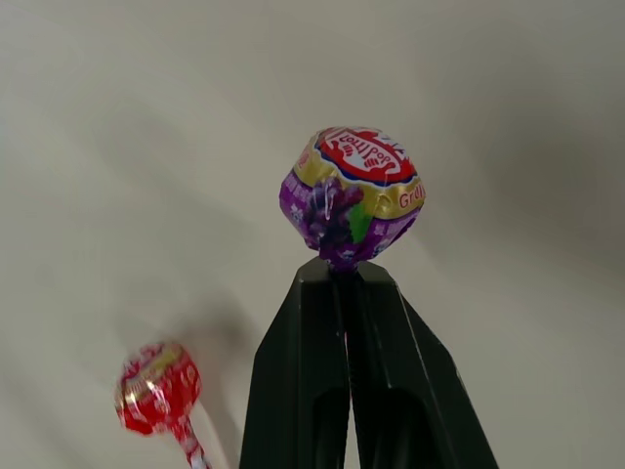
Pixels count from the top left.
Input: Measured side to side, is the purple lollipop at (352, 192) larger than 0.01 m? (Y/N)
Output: Y
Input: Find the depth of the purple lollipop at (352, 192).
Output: The depth is 0.074 m.
